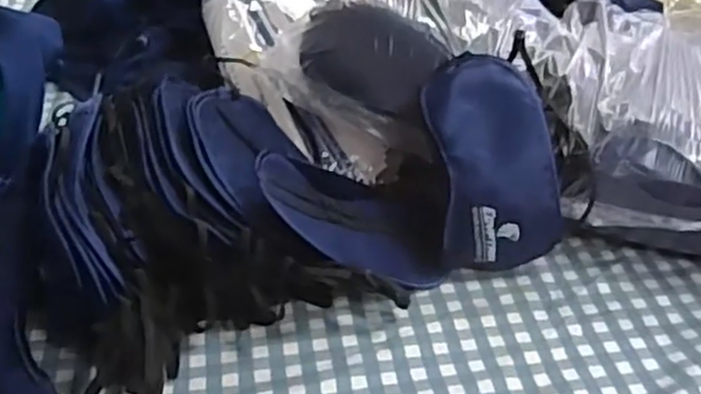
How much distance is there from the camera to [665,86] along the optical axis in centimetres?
59.0

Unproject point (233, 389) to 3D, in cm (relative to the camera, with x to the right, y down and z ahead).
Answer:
(-7.3, 12.0, 45.6)

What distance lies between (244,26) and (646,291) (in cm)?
40.4

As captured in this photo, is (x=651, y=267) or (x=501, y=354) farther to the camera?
(x=651, y=267)

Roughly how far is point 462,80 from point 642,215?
0.168 metres

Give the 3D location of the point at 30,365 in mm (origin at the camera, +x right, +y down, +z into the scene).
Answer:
(-190, 100, 435)

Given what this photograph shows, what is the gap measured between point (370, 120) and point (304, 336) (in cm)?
17.8

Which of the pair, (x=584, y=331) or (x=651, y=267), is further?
(x=651, y=267)

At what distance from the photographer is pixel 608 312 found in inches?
21.08

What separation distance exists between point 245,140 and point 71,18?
0.340 metres

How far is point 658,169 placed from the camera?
1.759 ft

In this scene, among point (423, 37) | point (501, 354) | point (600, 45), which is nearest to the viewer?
point (501, 354)

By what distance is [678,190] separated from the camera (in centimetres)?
52.1

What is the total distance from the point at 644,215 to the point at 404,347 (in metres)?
0.209

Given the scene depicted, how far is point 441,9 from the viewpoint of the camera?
571 millimetres

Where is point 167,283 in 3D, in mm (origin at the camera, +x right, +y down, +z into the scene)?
(-115, 54, 459)

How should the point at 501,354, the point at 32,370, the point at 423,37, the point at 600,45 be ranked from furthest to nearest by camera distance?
1. the point at 600,45
2. the point at 423,37
3. the point at 501,354
4. the point at 32,370

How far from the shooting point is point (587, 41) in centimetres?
63.0

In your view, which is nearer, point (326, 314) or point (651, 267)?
point (326, 314)

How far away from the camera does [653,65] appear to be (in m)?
0.617

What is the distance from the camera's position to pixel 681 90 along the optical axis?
591 mm

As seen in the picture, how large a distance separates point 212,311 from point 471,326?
0.180 metres

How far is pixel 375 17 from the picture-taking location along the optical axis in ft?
1.839
